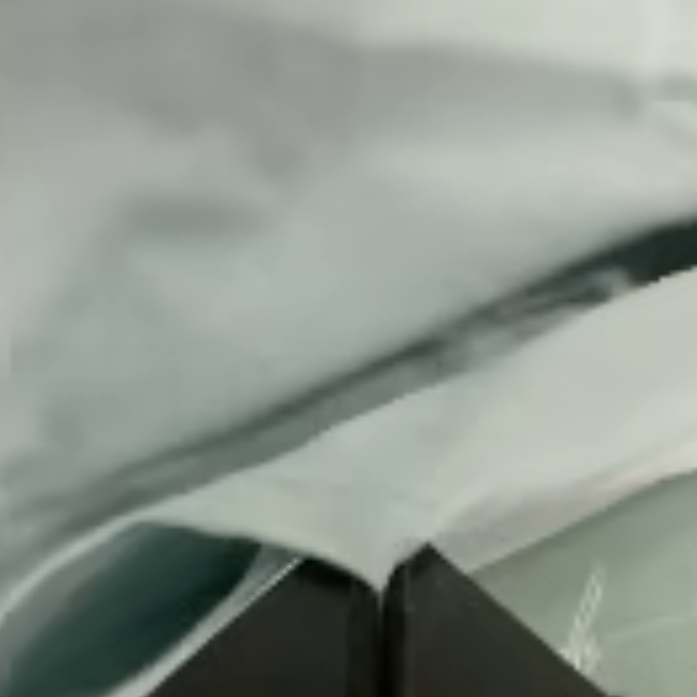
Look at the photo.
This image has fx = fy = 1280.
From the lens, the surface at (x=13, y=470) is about 10 inches away.
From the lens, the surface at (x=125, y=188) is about 10 inches away.
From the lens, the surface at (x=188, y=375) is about 10 inches away.
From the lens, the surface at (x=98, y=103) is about 10 inches away.
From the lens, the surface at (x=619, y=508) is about 15 inches away.
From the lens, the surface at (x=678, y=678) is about 17 inches away.
